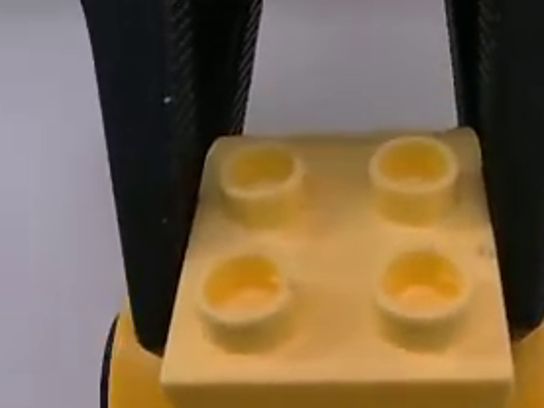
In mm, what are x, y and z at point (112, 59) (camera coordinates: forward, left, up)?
(81, 16, 14)

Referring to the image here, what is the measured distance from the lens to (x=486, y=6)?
7.9cm

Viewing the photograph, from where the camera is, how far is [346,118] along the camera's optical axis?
0.616ft

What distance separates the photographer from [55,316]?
14.8 centimetres

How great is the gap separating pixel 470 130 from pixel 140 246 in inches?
1.60

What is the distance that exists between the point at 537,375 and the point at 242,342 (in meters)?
0.040

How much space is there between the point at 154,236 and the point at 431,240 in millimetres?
29

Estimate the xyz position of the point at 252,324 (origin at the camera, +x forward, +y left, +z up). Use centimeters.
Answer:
(7.2, 0.2, -1.1)

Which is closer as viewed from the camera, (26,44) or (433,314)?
(433,314)

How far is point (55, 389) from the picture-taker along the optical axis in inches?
5.28

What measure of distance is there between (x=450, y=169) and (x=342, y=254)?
15mm

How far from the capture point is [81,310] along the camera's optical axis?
0.148 meters

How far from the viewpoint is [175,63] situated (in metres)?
0.081

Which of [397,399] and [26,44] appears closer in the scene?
[397,399]

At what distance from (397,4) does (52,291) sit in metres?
0.133

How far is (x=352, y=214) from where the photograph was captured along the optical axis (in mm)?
84

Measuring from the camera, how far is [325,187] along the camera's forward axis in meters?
0.088

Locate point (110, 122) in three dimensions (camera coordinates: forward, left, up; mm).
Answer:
(81, 16, 8)

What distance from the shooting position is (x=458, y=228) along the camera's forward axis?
0.081 meters

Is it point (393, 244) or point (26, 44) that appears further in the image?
point (26, 44)
